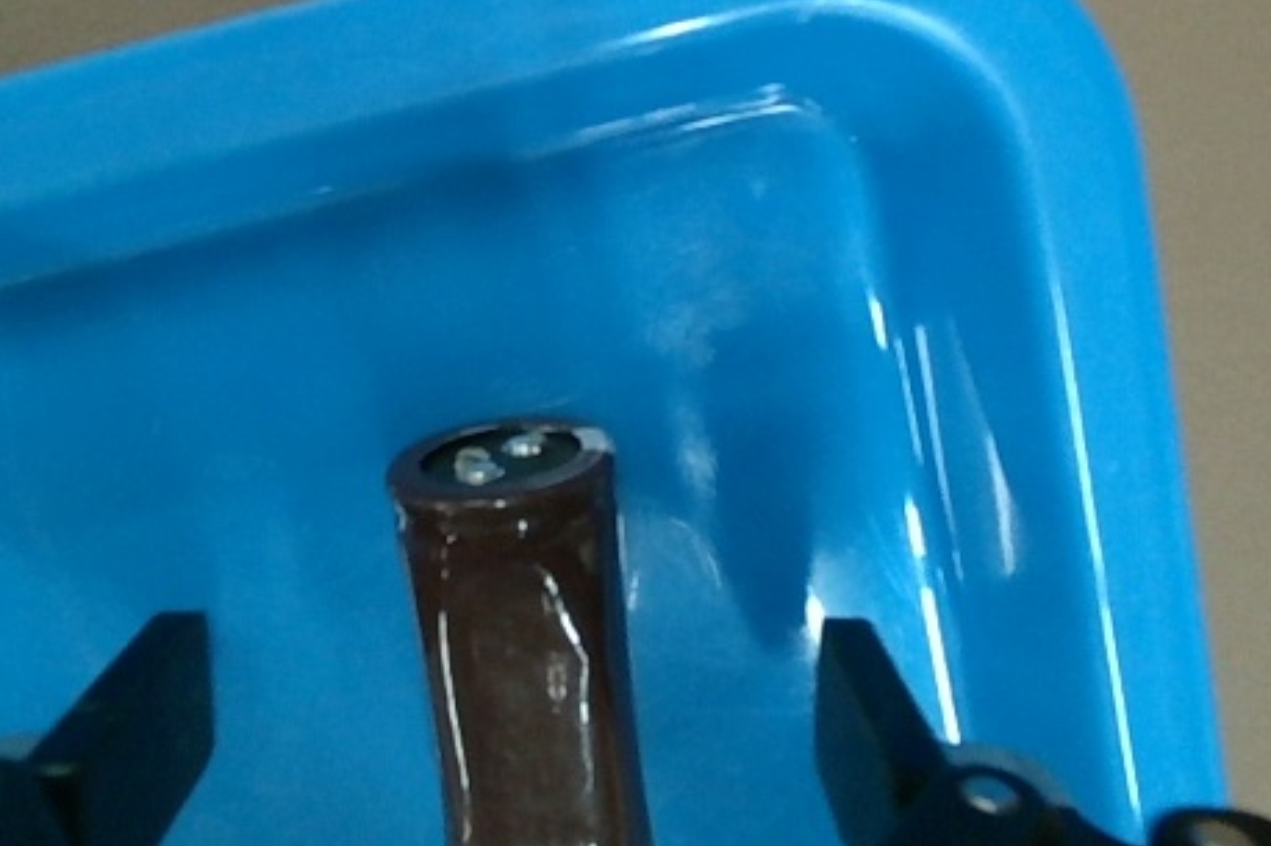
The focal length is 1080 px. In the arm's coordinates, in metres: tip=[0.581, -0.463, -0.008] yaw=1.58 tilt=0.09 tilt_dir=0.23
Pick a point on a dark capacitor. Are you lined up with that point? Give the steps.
Dark capacitor: pixel (520, 669)
Spot straight below the gripper: (513, 679)
Offset right in the picture ≈ 0.002 m
Offset up in the picture ≈ 0.018 m
Picture right, in the arm's axes = (cos(yaw), sin(yaw)) = (cos(1.58), sin(1.58)) = (-0.009, 1.000)
Picture up, in the arm's axes = (-sin(yaw), cos(yaw)) = (-1.000, -0.009)
Move = offset right * picture right + offset up * picture up = 0.002 * (-0.009, 1.000) + 0.018 * (-1.000, -0.009) = (-0.018, 0.002) m
Goal = tip + move = (0.581, -0.463) + (-0.018, 0.002) = (0.563, -0.461) m
Distance to move = sqrt((-0.018)^2 + 0.002^2) = 0.018 m
Lined up (within 0.02 m)? 0.018 < 0.02, so yes
